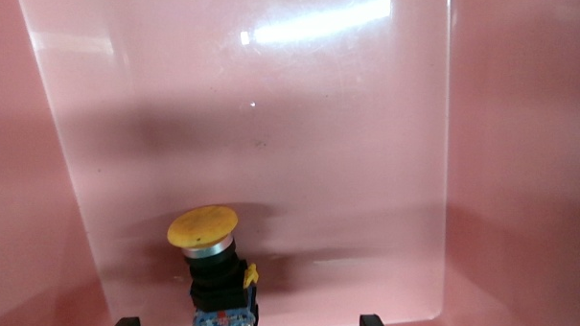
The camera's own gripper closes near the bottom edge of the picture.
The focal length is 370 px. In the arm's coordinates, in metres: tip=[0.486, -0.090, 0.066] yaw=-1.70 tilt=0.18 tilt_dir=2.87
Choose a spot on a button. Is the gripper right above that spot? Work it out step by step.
Button: at (214, 273)
Where the gripper would land: (260, 245)
Offset right in the picture ≈ -0.026 m
Offset up in the picture ≈ -0.005 m
Picture right, in the arm's axes = (cos(yaw), sin(yaw)) = (cos(-1.70), sin(-1.70)) = (-0.129, -0.992)
Picture up, in the arm's axes = (-sin(yaw), cos(yaw)) = (0.992, -0.129)
Move = offset right × picture right + offset up × picture up = -0.026 × (-0.129, -0.992) + (-0.005) × (0.992, -0.129) = (-0.002, 0.026) m
Goal = tip + move = (0.486, -0.090) + (-0.002, 0.026) = (0.484, -0.064) m
Distance to move = √((-0.002)² + 0.026²) = 0.026 m
Lined up (within 0.02 m)? 0.026 ≥ 0.02, so no
